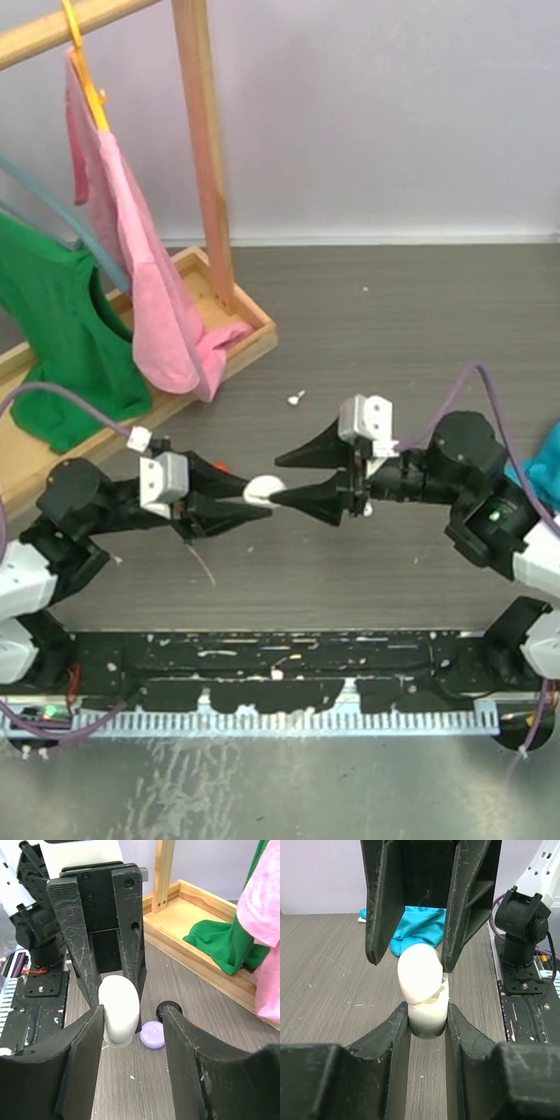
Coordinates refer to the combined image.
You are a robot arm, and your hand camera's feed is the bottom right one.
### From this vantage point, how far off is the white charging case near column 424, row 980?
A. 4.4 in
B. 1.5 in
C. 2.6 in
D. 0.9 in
A

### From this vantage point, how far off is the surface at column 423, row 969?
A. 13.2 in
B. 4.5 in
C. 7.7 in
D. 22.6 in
B

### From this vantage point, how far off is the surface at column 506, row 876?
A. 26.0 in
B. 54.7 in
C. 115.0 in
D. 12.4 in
A

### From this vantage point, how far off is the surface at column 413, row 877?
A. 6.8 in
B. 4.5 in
A

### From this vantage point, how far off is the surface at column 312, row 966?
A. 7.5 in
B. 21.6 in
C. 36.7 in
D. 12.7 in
B

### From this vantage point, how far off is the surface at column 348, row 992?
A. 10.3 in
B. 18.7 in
B

